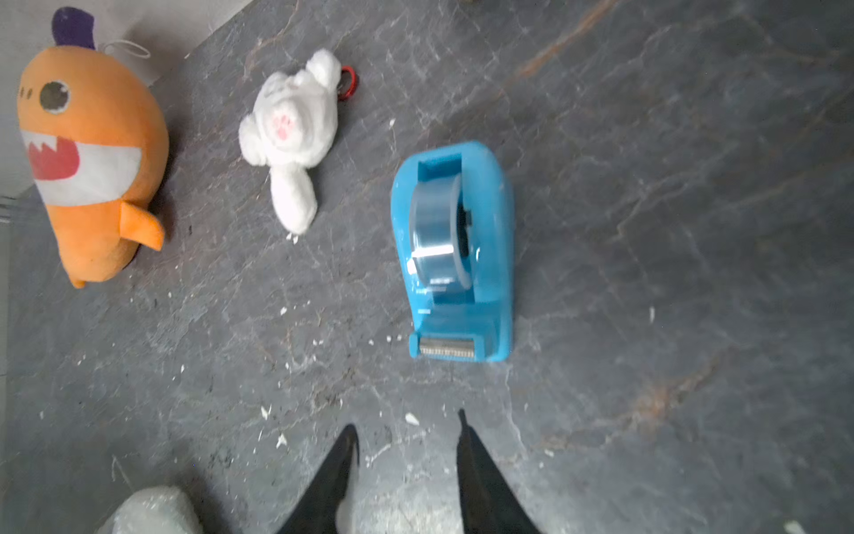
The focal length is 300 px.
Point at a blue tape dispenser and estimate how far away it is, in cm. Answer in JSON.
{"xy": [452, 193], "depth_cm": 12.5}
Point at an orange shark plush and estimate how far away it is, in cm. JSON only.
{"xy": [90, 117], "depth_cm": 22.8}
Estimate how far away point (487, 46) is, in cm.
17.5
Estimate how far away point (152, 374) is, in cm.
29.4
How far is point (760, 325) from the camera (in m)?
0.121
